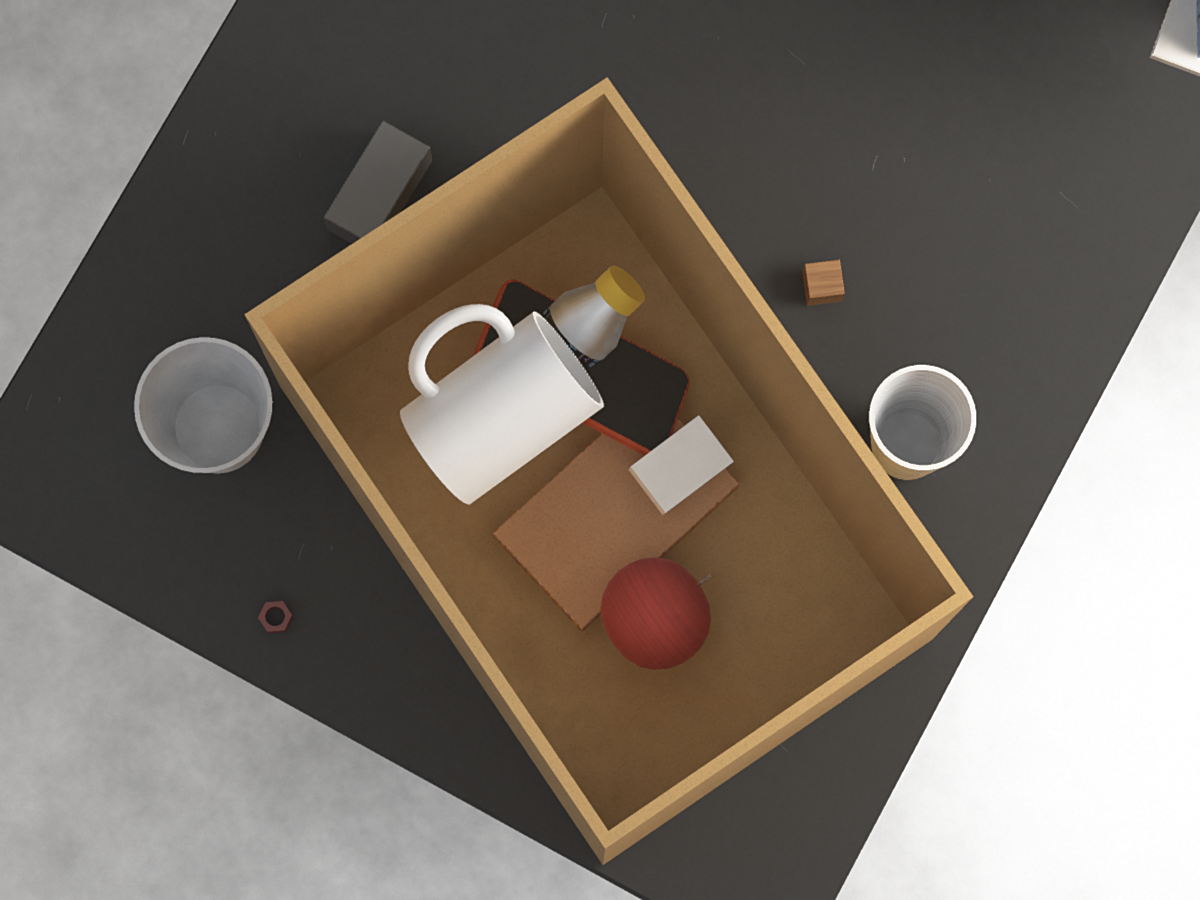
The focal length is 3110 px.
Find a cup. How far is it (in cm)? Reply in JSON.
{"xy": [203, 406], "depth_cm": 205.2}
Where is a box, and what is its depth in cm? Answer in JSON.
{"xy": [378, 183], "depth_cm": 204.7}
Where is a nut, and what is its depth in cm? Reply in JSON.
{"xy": [275, 606], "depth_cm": 202.3}
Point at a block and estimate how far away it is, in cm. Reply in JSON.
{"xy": [823, 282], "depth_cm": 204.9}
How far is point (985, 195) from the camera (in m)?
2.084
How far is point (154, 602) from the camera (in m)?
2.034
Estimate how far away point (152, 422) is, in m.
2.000
